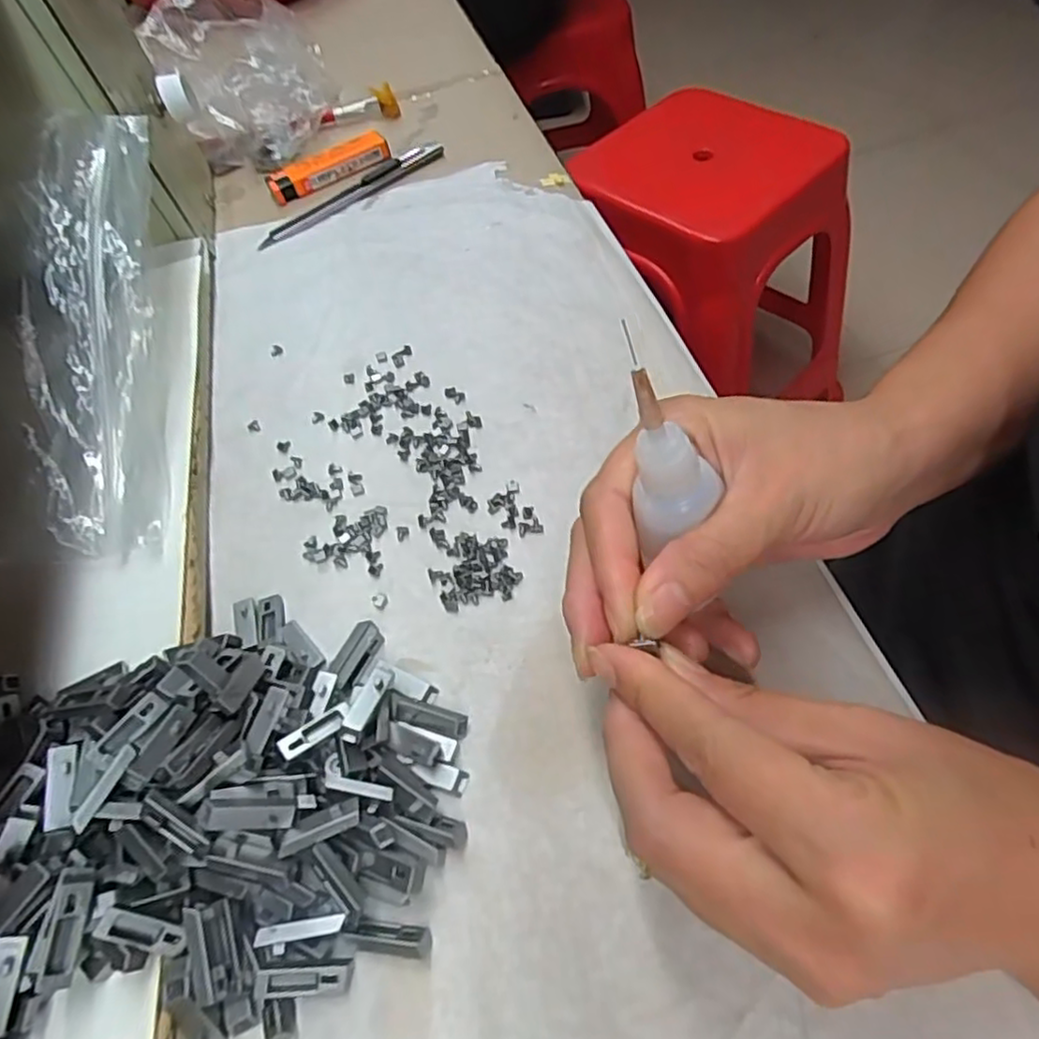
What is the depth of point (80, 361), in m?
0.272
